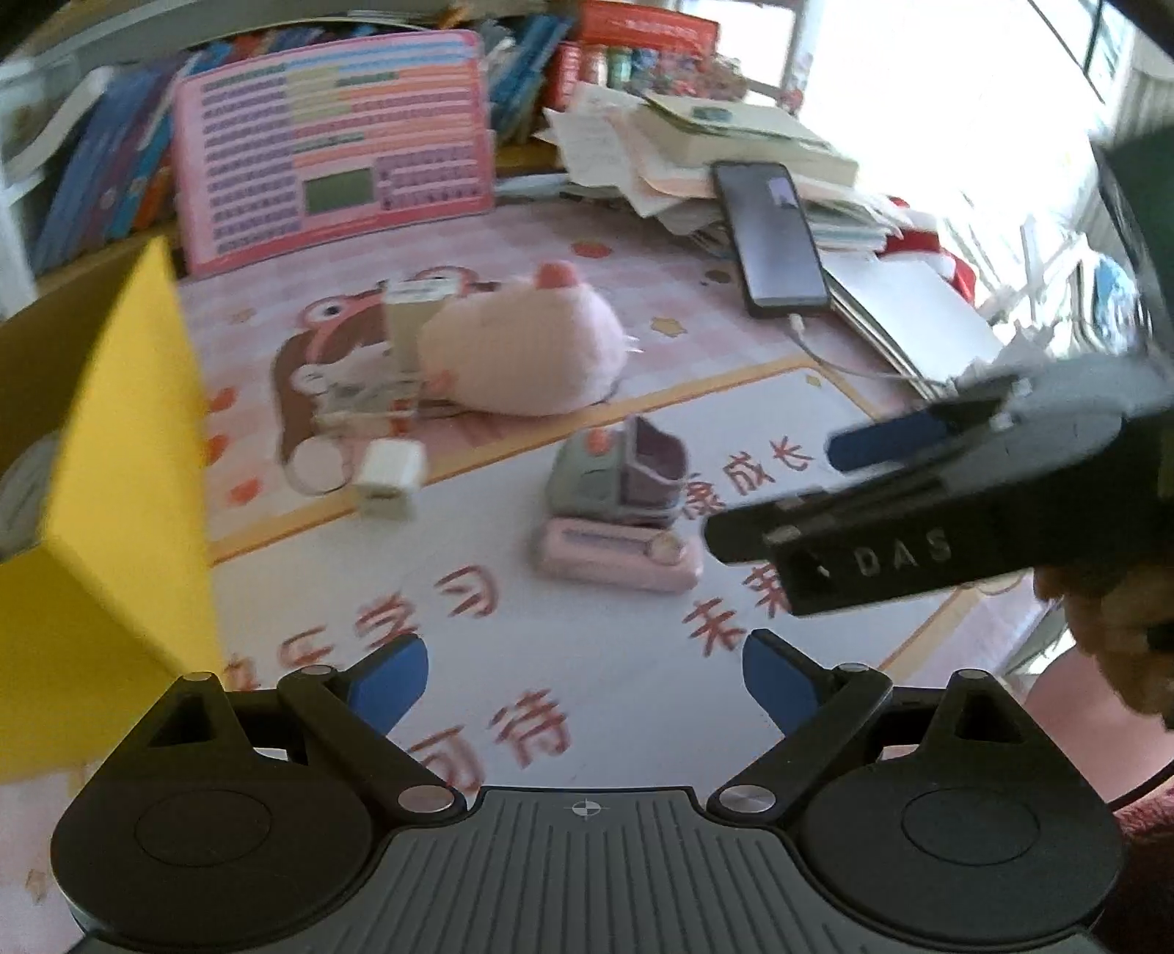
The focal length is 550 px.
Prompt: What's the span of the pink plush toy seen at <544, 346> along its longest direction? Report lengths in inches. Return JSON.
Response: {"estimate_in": 4.1}

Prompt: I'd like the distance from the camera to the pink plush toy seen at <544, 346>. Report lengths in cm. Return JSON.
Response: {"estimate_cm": 24.9}

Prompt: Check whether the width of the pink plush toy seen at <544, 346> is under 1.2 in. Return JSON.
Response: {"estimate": false}

